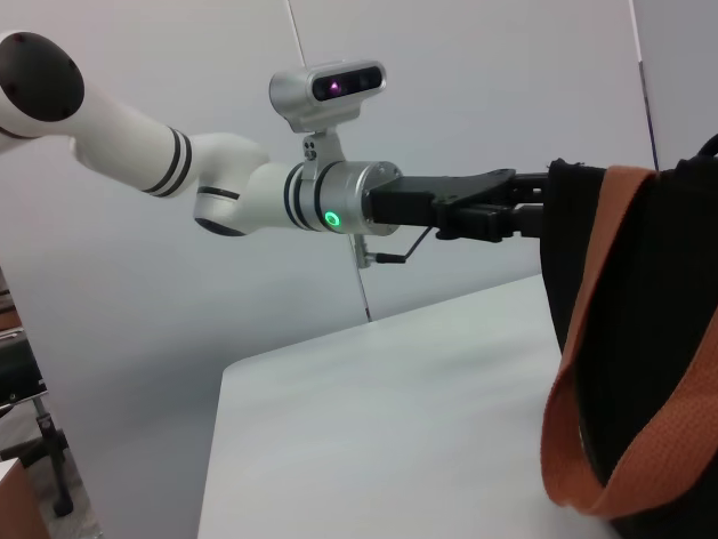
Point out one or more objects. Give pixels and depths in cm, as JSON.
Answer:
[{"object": "bag", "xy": [645, 328], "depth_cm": 30.1}]

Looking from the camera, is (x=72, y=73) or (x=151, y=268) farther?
(x=151, y=268)

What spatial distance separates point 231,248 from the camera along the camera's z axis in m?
0.82

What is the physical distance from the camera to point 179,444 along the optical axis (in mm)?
850

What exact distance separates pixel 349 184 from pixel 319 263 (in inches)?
13.17

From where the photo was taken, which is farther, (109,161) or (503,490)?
(109,161)

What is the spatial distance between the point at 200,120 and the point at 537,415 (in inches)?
19.56

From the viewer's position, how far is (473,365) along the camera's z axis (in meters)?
0.63

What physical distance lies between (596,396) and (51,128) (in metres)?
0.40

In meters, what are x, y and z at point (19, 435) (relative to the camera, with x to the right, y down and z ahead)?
(-1.179, 0.579, 2.441)

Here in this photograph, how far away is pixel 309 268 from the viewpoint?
0.84 metres

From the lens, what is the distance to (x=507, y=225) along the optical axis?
449 mm

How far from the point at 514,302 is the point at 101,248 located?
18.65 inches

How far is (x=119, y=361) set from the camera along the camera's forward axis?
32.31 inches

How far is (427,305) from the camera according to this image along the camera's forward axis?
34.30 inches

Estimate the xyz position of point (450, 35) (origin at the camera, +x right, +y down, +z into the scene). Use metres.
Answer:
(0.106, -0.272, 0.808)

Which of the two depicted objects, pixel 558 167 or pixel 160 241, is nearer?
pixel 558 167

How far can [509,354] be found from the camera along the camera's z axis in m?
0.64
